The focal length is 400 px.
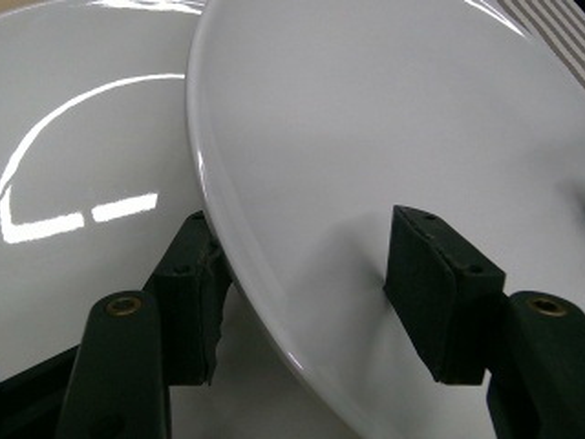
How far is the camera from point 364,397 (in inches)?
3.10

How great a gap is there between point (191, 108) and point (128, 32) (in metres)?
0.09

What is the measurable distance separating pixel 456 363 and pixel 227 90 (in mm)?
75

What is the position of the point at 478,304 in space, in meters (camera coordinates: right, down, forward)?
(0.032, 0.015, 0.069)

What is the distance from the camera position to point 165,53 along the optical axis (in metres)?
0.15

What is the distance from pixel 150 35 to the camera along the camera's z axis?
0.481 ft

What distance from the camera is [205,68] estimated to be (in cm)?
8.7

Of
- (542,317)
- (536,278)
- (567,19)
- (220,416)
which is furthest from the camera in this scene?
(567,19)

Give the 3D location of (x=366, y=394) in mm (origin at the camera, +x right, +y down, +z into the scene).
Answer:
(15, 35, 79)

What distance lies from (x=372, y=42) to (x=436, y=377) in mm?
113

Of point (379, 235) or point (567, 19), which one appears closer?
point (379, 235)

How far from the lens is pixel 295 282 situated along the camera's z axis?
0.289 ft

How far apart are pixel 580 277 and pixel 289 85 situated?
0.12 m

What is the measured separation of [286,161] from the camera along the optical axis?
0.316ft

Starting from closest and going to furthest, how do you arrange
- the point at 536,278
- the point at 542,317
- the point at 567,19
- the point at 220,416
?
the point at 542,317 < the point at 220,416 < the point at 536,278 < the point at 567,19

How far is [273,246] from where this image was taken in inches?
3.44

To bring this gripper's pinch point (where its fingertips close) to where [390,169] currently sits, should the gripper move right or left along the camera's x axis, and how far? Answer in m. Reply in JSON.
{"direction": "right", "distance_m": 0.023}

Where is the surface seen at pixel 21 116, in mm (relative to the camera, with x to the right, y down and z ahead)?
(-86, -33, 121)

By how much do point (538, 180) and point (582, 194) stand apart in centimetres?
2.5

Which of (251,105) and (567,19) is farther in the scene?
(567,19)

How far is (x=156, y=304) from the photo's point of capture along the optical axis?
67mm

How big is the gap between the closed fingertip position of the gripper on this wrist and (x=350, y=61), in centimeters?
6.2

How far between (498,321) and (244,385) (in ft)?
0.24

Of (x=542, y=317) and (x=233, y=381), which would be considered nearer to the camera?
(x=542, y=317)

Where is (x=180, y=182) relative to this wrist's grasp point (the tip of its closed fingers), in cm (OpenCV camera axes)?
(-4.6, -2.1, 2.8)

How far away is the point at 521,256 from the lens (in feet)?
0.45

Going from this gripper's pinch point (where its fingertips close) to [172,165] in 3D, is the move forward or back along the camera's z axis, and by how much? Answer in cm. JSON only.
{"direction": "forward", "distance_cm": 2.9}
